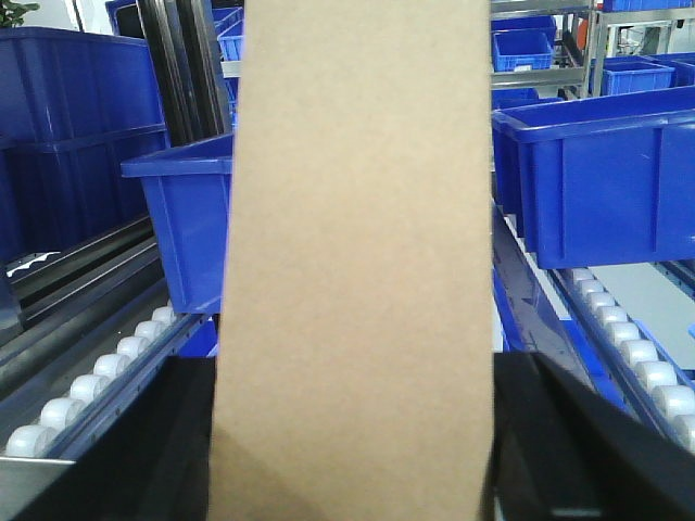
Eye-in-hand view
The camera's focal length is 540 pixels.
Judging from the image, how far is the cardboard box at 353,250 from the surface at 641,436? Around 2 inches.
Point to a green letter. I don't see the green letter anywhere in the frame.
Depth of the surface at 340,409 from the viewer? Looks like 3 inches.
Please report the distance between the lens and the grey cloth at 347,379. This photo doesn't show any grey cloth.
